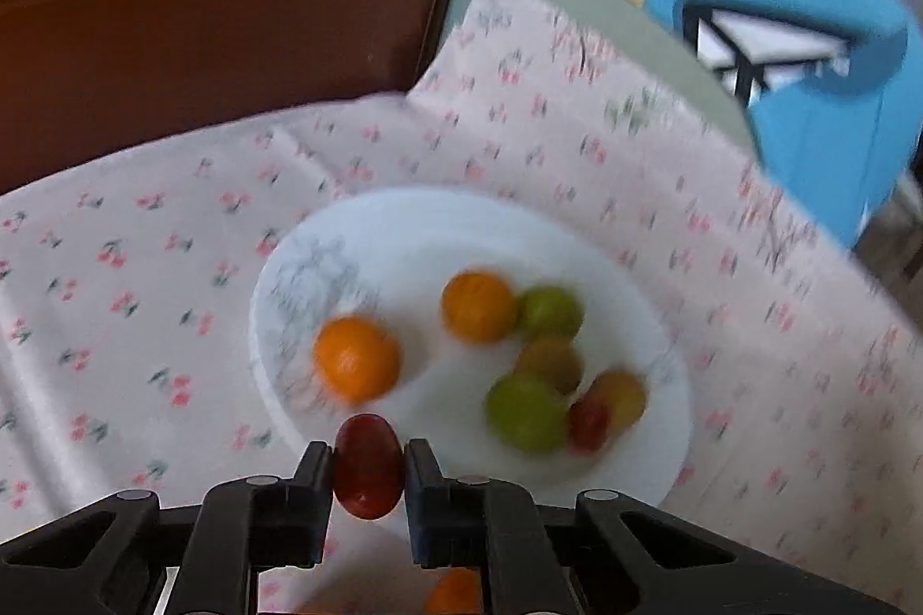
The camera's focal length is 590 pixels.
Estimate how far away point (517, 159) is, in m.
0.386
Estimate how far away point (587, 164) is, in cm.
35.7
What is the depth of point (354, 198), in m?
0.304
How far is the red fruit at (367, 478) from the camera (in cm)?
14.5
